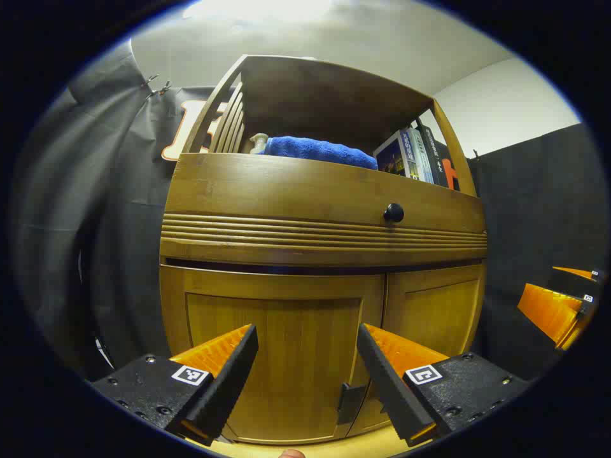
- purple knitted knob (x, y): Not in this picture.
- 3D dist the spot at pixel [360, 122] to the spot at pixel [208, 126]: 51.8 cm.
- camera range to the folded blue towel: 27.4 cm.
